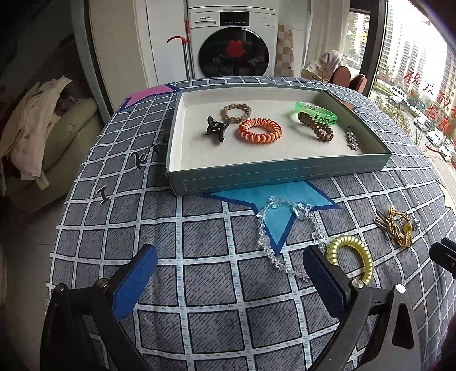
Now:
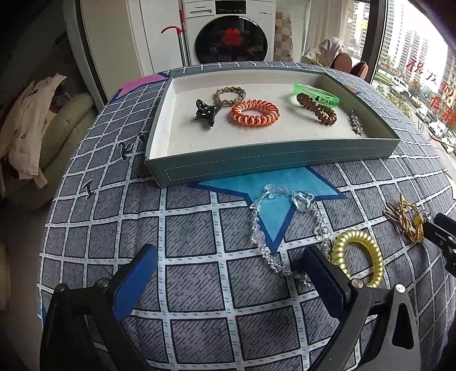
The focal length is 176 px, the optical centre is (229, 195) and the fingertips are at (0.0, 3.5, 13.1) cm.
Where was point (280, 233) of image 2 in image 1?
[283, 238]
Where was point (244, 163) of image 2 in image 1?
[251, 178]
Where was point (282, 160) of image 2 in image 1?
[284, 175]
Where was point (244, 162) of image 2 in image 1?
[251, 177]
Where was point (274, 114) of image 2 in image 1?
[277, 132]
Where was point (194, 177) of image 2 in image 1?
[208, 188]
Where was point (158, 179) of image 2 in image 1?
[175, 189]
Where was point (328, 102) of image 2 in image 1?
[326, 120]
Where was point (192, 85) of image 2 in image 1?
[200, 100]
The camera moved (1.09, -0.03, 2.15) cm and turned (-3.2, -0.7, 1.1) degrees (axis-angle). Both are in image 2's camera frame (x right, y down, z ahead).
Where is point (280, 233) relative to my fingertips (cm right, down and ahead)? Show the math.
Same point in image 1: (283, 238)
Lens distortion: small
With the camera's turn undone = (283, 238) rotated by (3.2, 0.7, -1.1) degrees = (285, 227)
Disparity in y = 227 - 233 = -6 px, too small to triangulate
Depth by eye: about 12.2 cm
Right of the camera: about 3.7 cm
Down from the camera: about 2.8 cm
From the fingertips = (right, down, depth) - fingertips = (3.7, 2.8, 12.2) - (0.0, 3.5, 13.1) = (3.7, -0.7, -0.9) cm
Between the fingers? maybe
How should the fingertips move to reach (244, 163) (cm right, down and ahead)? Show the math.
Same point in image 1: (251, 178)
Lens distortion: small
With the camera's turn undone = (251, 178) rotated by (3.2, 0.7, -1.1) degrees = (253, 168)
Disparity in x = 253 - 244 = 9 px, too small to triangulate
Depth by eye: about 13.8 cm
Right of the camera = (x - centre x) * depth / focal length = (244 - 229) * 13.8 / 176 = 1.2 cm
Down from the camera = (y - centre y) * depth / focal length = (163 - 195) * 13.8 / 176 = -2.5 cm
From the fingertips = (right, down, depth) - fingertips = (1.2, -2.5, 13.8) - (0.0, 3.5, 13.1) = (1.2, -6.0, 0.7) cm
Between the fingers? no
